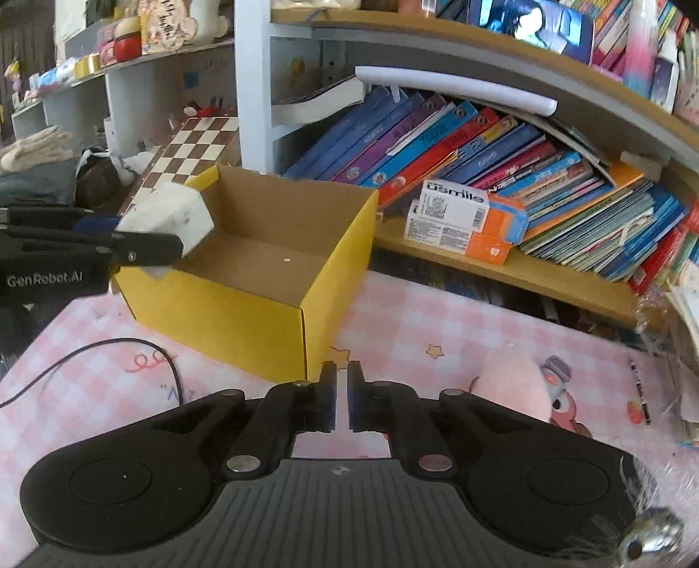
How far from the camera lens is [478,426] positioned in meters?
0.067

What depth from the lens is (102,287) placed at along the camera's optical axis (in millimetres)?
107

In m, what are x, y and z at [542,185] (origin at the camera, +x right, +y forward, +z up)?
(0.274, 0.359, 0.141)

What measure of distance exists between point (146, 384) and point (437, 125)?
0.462 metres

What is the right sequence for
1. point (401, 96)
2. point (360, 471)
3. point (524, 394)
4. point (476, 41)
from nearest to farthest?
point (360, 471) < point (524, 394) < point (476, 41) < point (401, 96)

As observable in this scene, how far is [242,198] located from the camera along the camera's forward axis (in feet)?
1.425

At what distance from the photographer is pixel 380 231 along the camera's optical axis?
443 mm

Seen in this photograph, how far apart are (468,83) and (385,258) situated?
0.307 metres

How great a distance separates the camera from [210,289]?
0.243 metres

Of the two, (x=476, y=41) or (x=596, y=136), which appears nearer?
(x=476, y=41)

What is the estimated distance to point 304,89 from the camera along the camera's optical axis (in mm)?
488

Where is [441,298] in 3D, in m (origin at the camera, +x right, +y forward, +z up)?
(0.135, 0.410, -0.009)

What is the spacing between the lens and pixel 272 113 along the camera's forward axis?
0.385 m

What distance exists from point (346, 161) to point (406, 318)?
0.242 metres

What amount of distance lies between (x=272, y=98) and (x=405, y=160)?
0.209 meters

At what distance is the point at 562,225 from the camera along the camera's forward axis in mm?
383

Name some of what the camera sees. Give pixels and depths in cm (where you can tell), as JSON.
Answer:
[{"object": "black cable", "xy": [109, 341]}, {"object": "pen", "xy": [640, 393]}, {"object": "open yellow cardboard box", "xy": [245, 315], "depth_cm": 24.7}, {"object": "white foam block", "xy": [175, 214], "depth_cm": 16.4}, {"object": "brown-and-cream chessboard", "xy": [197, 144], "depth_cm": 43.9}, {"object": "pink plush toy", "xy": [511, 385], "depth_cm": 23.4}]

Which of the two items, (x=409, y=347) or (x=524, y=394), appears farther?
(x=409, y=347)
